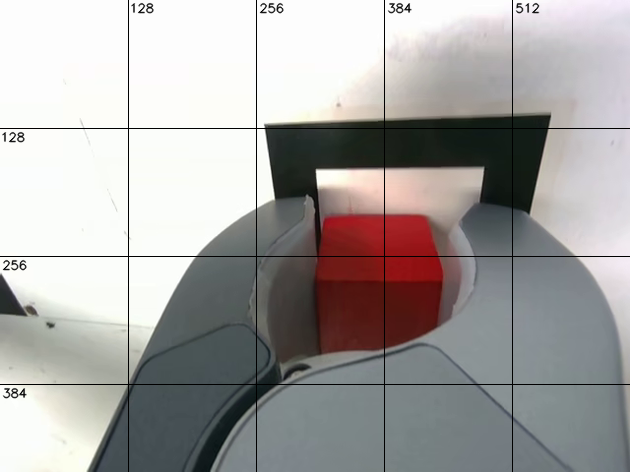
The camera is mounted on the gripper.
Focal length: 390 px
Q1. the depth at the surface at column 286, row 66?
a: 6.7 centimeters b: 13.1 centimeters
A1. b: 13.1 centimeters

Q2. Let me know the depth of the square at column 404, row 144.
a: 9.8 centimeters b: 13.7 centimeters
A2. b: 13.7 centimeters

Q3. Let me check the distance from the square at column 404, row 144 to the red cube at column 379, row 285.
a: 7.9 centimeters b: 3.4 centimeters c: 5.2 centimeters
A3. c: 5.2 centimeters

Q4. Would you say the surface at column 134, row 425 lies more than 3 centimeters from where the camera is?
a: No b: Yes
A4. b: Yes

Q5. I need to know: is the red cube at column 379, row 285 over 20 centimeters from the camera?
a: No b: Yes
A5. a: No

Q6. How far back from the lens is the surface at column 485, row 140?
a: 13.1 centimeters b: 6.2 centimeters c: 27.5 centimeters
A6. a: 13.1 centimeters

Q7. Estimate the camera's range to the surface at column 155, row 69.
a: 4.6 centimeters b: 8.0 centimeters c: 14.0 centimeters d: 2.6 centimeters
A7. c: 14.0 centimeters

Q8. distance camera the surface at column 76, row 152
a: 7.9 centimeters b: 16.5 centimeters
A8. b: 16.5 centimeters

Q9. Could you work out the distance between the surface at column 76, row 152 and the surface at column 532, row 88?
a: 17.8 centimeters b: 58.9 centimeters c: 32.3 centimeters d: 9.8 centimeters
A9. a: 17.8 centimeters

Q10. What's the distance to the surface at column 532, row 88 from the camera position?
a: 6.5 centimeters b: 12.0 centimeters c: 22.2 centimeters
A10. b: 12.0 centimeters

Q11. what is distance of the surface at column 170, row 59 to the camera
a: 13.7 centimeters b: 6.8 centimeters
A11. a: 13.7 centimeters

